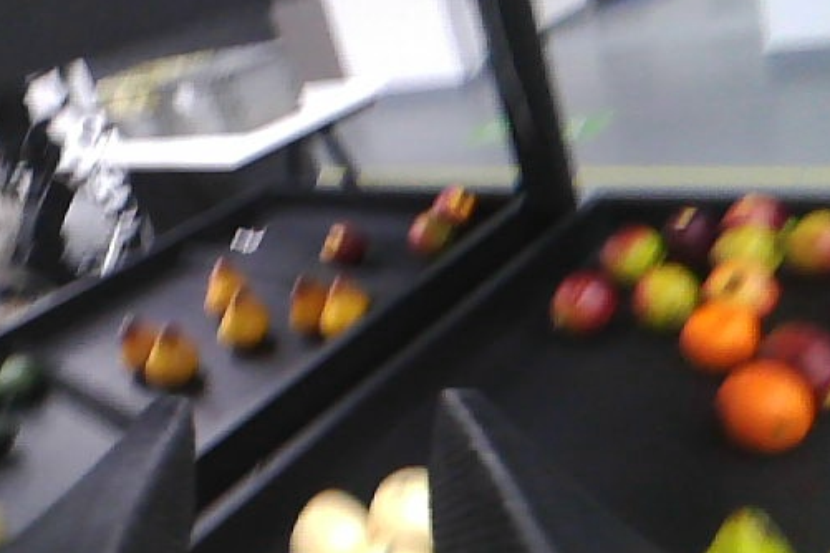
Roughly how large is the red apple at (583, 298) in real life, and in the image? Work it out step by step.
Physical span ≈ 8.1 cm
Endpoints: (583, 272), (583, 333)
Span in the image = 333 - 272 = 61 px
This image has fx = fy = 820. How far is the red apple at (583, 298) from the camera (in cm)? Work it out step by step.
Distance from the camera = focal length · physical span / span in the image = 820 · 8.1 / 61 = 108.9 cm
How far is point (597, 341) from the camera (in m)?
1.03
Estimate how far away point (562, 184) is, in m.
1.27
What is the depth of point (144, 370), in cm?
129.6
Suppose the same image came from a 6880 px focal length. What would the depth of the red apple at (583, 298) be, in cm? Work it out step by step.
Distance from the camera = focal length · physical span / span in the image = 6880 · 8.1 / 61 = 913.6 cm
